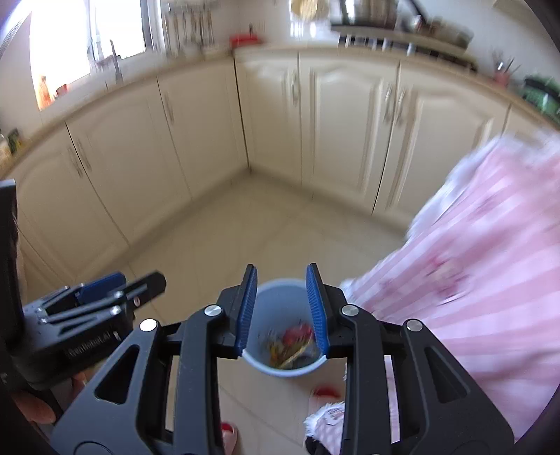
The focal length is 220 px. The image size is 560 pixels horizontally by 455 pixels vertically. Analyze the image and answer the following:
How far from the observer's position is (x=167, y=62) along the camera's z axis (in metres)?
1.047

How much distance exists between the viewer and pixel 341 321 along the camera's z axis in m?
0.073

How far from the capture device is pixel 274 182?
1.344 m

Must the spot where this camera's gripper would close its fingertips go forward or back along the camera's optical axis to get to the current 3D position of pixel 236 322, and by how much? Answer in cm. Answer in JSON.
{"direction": "back", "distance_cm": 5.9}

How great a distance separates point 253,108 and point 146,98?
1.843ft

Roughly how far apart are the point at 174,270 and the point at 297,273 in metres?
0.553

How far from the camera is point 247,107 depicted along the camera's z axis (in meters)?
1.069

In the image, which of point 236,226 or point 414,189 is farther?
point 236,226

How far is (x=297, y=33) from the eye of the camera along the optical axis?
43.02 inches

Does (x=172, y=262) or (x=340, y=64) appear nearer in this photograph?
(x=340, y=64)

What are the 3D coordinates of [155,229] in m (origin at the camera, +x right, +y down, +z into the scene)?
(-0.656, 0.068, 0.988)

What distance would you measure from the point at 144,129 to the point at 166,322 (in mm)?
799

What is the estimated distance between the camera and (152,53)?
36.88 inches

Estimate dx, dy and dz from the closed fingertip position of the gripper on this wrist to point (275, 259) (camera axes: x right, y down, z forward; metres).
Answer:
(-0.027, 0.149, 0.777)

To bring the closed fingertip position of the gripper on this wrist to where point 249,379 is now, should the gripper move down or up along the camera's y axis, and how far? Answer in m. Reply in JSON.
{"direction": "down", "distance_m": 0.486}

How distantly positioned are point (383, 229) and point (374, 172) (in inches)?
12.42

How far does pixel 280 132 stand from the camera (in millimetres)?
1030

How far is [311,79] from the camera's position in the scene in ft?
2.437

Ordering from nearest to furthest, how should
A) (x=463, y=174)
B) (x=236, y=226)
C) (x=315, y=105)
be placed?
(x=463, y=174) < (x=315, y=105) < (x=236, y=226)

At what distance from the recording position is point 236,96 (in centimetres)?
103.9

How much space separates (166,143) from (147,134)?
110mm

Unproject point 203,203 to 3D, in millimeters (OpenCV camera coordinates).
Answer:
(-448, -71, 1197)

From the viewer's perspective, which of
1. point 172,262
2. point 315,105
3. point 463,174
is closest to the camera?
point 463,174

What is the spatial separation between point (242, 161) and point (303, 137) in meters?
0.485

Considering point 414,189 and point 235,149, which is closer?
point 414,189

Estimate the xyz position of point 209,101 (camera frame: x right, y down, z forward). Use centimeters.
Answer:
(-35.9, -57.1, 93.0)

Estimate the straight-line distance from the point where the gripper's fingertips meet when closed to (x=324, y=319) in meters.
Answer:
0.058
